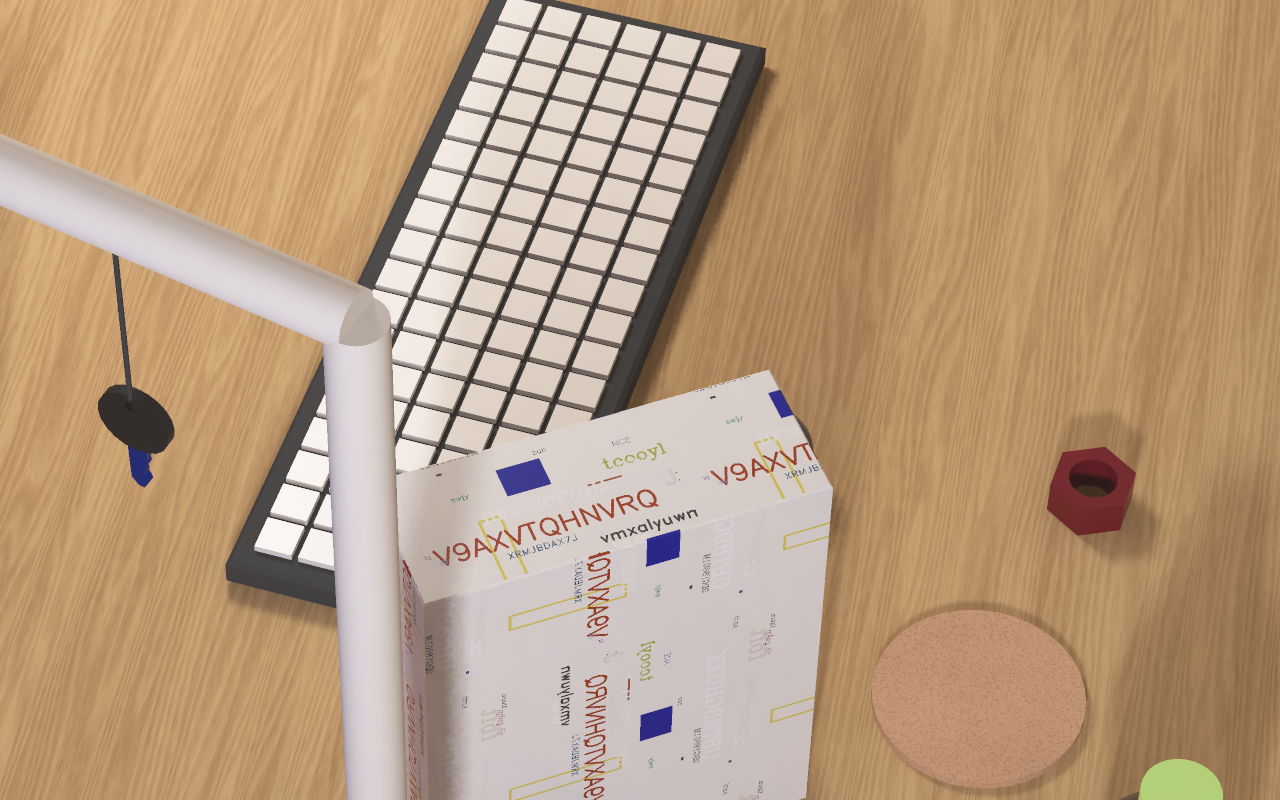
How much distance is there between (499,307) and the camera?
1.860 meters

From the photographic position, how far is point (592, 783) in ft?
5.404

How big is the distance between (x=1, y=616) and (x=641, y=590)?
0.328 meters

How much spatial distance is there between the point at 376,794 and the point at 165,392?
481mm

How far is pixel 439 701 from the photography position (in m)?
1.570

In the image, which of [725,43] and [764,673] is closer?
[764,673]

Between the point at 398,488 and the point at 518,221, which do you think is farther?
the point at 518,221

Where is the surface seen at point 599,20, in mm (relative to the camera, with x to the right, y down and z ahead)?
(-19, -174, 1971)

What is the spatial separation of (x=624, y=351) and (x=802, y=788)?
0.234 metres

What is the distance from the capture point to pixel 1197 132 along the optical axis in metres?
1.957

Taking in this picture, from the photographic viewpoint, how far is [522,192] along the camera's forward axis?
190.0cm

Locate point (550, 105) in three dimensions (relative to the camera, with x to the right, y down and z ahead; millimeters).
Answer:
(-40, -132, 1935)

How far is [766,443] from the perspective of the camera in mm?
1576

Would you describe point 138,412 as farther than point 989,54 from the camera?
No

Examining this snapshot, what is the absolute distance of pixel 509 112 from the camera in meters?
1.932

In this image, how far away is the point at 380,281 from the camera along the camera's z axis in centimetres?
186.4

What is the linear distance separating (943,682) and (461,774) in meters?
0.235

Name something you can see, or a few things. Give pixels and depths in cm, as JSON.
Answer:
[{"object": "keyboard", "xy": [522, 252], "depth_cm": 188.0}, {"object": "coaster", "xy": [978, 699], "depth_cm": 174.1}]
